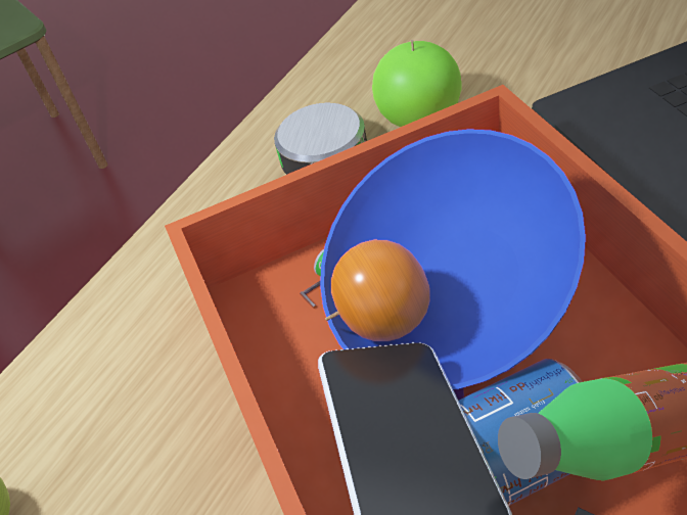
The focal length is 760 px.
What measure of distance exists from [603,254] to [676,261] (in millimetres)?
84

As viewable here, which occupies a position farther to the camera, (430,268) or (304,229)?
(304,229)

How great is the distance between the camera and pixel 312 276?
24.36 inches

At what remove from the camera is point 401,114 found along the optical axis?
69.2cm

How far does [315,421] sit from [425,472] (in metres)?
0.145

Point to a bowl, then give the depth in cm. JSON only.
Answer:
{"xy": [470, 246], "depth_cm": 54.9}

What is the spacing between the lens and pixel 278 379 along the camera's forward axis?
555 mm

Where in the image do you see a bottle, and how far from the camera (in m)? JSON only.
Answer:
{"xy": [637, 421], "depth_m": 0.379}

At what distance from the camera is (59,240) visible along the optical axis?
79.85 inches

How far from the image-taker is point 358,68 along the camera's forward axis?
81.6 cm

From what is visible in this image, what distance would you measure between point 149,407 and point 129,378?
35 mm

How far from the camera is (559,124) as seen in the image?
685 mm

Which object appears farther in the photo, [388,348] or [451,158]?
[451,158]

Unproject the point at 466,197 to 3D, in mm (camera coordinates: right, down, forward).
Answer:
(90, -44, 557)

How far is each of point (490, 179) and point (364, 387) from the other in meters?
0.184

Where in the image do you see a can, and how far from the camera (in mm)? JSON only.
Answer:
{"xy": [317, 134], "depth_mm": 693}

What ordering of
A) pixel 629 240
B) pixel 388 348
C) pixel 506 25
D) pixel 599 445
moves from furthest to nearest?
pixel 506 25 → pixel 629 240 → pixel 388 348 → pixel 599 445

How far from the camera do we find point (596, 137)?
665 mm

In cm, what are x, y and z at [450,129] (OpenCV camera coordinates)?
(8.8, -10.5, 62.6)

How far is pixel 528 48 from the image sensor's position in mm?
792
